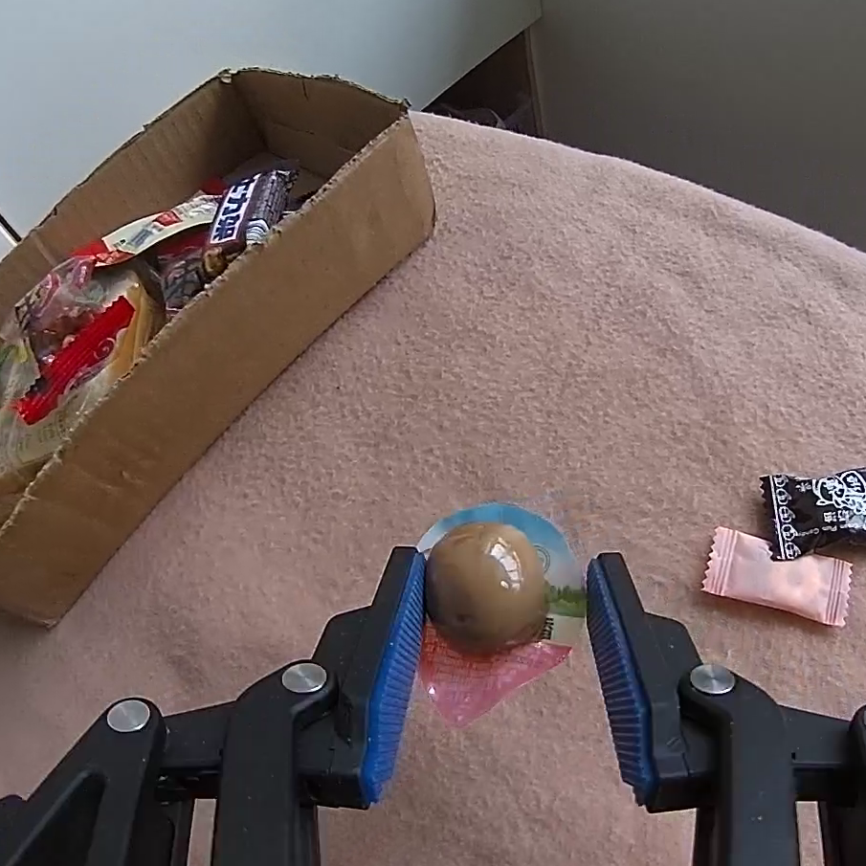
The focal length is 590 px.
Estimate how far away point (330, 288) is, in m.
0.215
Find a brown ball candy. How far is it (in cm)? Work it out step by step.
Position in the image: (488, 588)
Edges: (486, 522), (486, 655)
Size in pixels = 655 - 522 = 133 px
Real size ≈ 2.7 cm
Depth = focal length × real size / size in pixels = 590 × 2.7 / 133 = 12.0 cm
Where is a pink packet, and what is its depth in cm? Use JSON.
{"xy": [812, 583], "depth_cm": 15.4}
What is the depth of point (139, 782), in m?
0.052
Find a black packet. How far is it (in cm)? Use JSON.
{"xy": [850, 505], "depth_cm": 15.8}
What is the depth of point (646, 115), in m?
0.654
